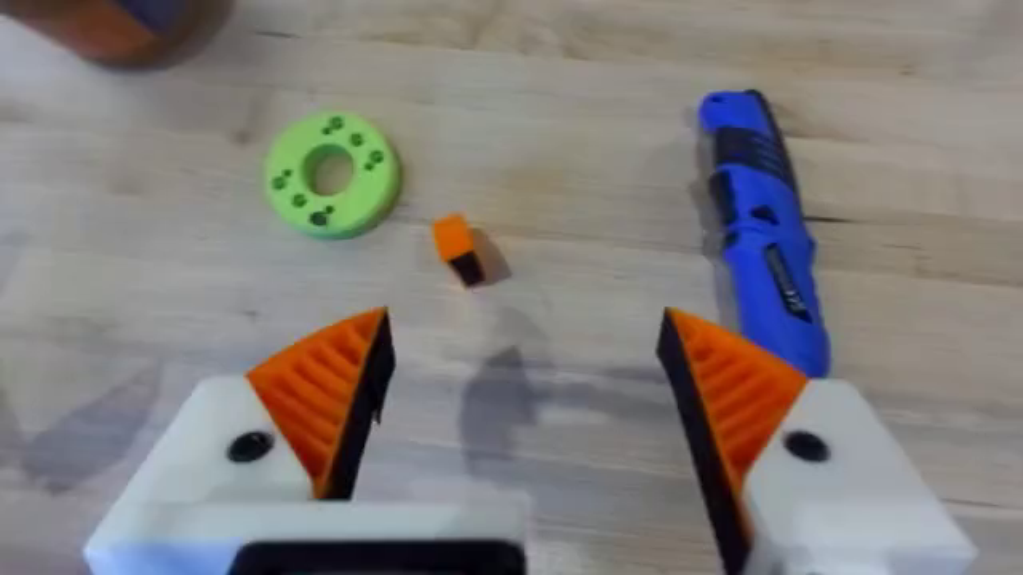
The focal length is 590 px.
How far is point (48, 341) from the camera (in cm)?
40.6
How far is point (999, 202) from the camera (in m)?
0.400
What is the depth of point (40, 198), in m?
0.423
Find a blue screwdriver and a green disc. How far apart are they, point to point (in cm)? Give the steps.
Blue screwdriver: pixel (755, 192), depth ~ 37.0 cm
Green disc: pixel (339, 214), depth ~ 39.4 cm
Gap in the image plane ~ 27.0 cm
Depth gap = 39.4 - 37.0 = 2.4 cm
Straight-line distance = sqrt(gap in the image plane**2 + depth gap**2) = sqrt(27.0**2 + 2.4**2) = 27.1 cm
